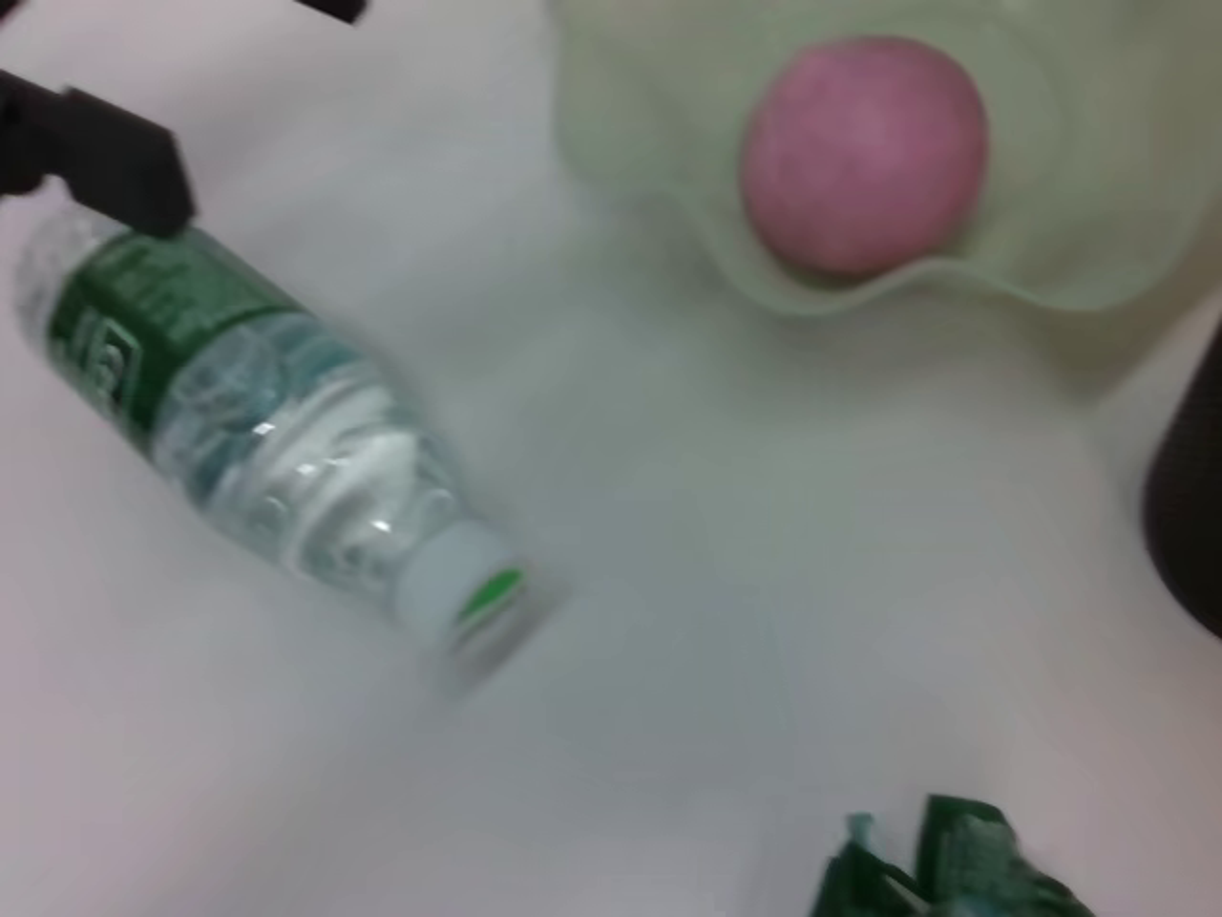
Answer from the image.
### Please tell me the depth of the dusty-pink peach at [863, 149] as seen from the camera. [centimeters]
Depth: 28.8 centimeters.

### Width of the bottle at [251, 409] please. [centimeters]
5.7 centimeters wide.

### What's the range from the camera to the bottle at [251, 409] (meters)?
Around 0.286 meters.

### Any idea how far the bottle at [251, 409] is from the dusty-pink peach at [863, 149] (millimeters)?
Straight line: 164 millimeters.

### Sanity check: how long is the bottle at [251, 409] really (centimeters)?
Approximately 18.0 centimeters.

